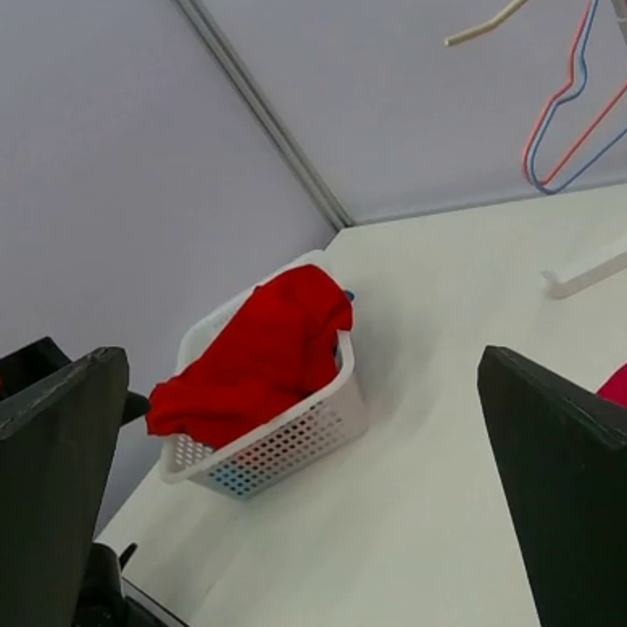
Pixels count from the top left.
1. What's the end-to-end length of the cloth at (271, 358)? No need to be exact.
close to 24 centimeters
2. How far does the cloth at (271, 358) lie from the point of view of this shot? No need to be exact.
Close to 73 centimeters.
